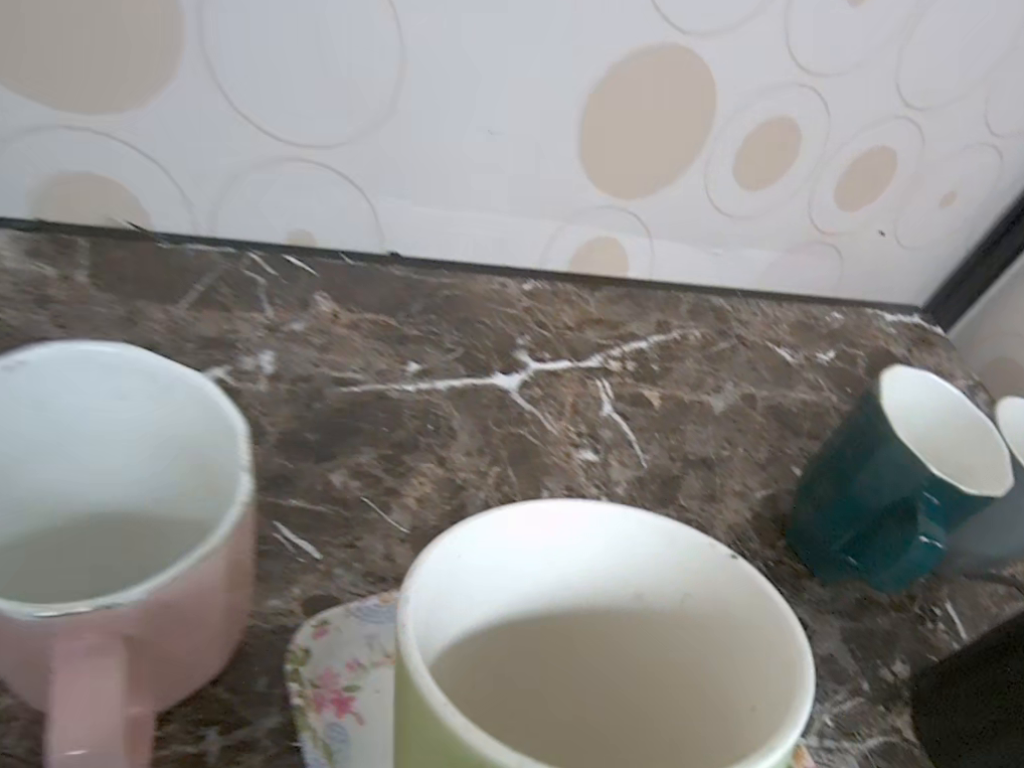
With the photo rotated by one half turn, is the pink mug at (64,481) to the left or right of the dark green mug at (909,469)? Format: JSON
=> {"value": "right"}
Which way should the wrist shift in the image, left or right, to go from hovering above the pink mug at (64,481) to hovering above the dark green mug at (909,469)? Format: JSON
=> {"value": "right"}
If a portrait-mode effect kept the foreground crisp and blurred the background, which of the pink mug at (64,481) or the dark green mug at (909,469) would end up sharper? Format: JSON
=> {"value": "the pink mug"}
